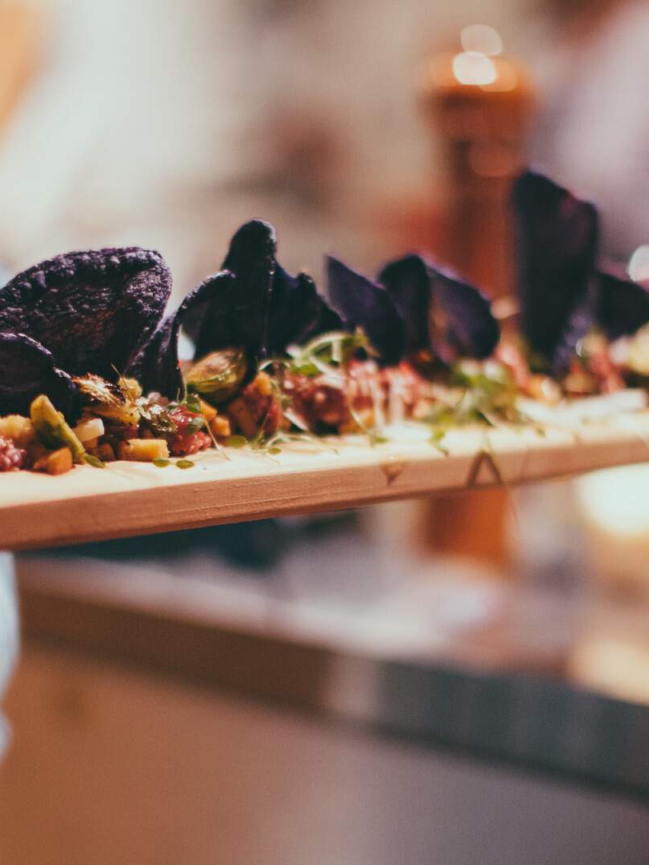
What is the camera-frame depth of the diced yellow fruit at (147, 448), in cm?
59.8
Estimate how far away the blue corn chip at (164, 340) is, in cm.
63.5
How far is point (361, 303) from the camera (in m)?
0.759
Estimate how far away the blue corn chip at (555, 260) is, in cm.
83.9
